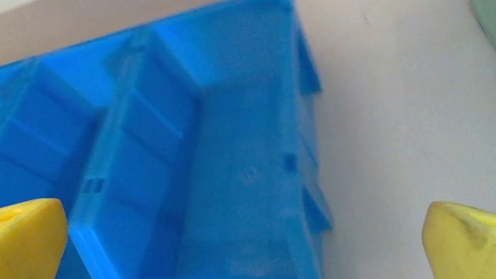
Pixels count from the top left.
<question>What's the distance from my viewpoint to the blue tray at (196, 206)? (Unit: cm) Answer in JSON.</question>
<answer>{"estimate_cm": 34}</answer>
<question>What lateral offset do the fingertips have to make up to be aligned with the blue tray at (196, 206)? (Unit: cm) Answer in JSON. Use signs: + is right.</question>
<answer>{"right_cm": -4}</answer>
